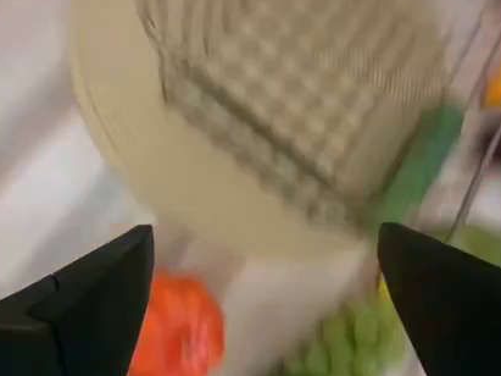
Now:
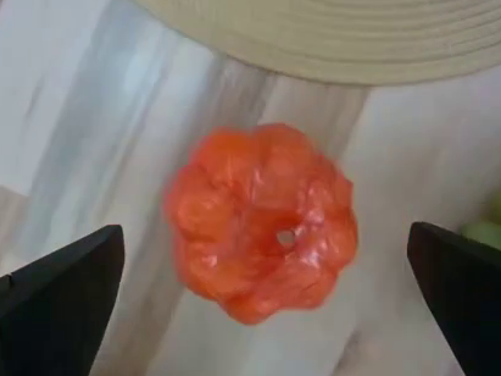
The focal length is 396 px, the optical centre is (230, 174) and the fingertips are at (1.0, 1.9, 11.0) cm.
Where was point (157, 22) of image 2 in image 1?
[127, 190]
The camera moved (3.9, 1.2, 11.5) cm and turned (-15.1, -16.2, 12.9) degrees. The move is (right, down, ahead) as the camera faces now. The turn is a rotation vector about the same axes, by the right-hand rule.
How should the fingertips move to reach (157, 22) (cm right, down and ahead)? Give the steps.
Same point in image 1: (127, 190)
Lens distortion: small
Without the rotation = (127, 190) rotated by (15.1, 16.2, -12.9) degrees = (234, 96)
Parallax in x = 234 - 157 = 77 px
Pixels from centre = 234 - 230 = 4 px
Depth = (focal length * move right - pixels from centre * move ahead) / parallax = (396 * 3.9 - 4 * 11.5) / 77 = (1544.4 - 46) / 77 = 1498.4 / 77 = 19.5 cm
Right of the camera = (x - centre x) * depth / focal length = (157 - 230) * 19.5 / 396 = -3.6 cm
Down from the camera = (y - centre y) * depth / focal length = (22 - 174) * 19.5 / 396 = -7.5 cm
Offset = (right, down, depth) - fingertips = (-3.6, -7.5, 19.5) - (1.0, 1.9, 11.0) = (-4.6, -9.4, 8.5) cm
Would the fingertips close on that exact spot? no
